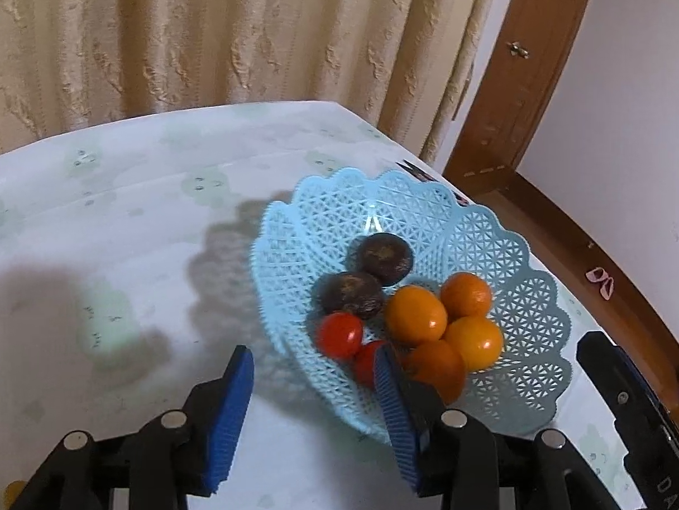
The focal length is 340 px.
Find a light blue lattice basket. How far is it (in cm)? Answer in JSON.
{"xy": [306, 238], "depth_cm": 23.5}
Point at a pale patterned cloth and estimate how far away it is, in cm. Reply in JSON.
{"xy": [104, 16], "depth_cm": 39.3}
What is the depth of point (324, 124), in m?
0.441
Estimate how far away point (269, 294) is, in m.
0.174
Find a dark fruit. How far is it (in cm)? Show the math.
Position in the image: (383, 256)
Opposite edges: (363, 240), (407, 273)
Span in the image = √((407 − 363)² + (273 − 240)²) = 55 px
Physical span ≈ 4.0 cm
Distance = focal length × physical span ÷ span in the image = 340 × 4.0 ÷ 55 = 24.7 cm
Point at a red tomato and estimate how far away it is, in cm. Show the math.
Position in the image: (340, 331)
Opposite edges: (334, 359), (344, 312)
Span in the image = √((344 − 334)² + (359 − 312)²) = 48 px
Physical span ≈ 2.7 cm
Distance = focal length × physical span ÷ span in the image = 340 × 2.7 ÷ 48 = 19.1 cm
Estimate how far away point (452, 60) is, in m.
0.760
